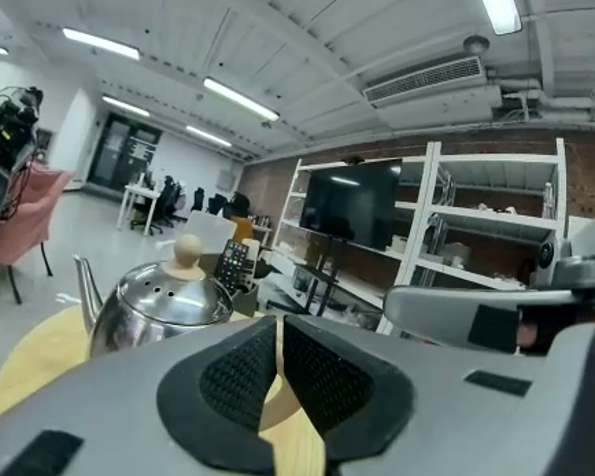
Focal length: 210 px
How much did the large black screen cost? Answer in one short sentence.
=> I can't tell the screen's price from the photo.
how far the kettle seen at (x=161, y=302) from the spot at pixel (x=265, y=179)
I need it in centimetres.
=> ~549 cm
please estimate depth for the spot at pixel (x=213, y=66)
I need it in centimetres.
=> ~232 cm
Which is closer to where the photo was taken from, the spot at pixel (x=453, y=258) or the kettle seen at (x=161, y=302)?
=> the kettle seen at (x=161, y=302)
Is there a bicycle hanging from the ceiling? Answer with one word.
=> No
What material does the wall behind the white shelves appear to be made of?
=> Brick
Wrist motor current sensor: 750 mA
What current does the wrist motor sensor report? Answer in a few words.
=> 750 mA
